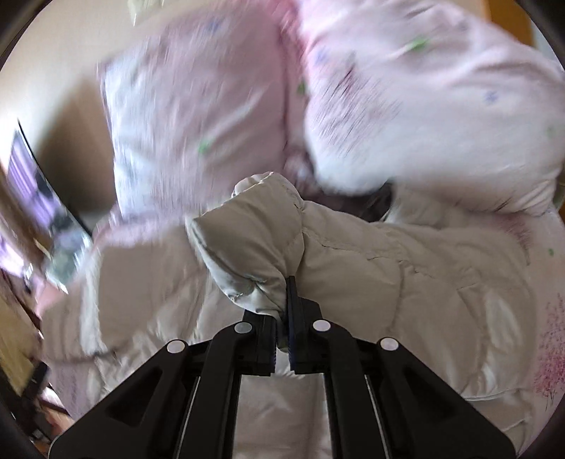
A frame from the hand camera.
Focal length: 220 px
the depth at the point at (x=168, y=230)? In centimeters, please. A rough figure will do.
32
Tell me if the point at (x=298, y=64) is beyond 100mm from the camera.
yes
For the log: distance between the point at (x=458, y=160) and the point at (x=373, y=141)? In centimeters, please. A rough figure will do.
12
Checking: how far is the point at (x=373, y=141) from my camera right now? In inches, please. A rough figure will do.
10
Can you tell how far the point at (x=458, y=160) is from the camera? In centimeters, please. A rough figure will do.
20
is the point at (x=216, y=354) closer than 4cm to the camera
no
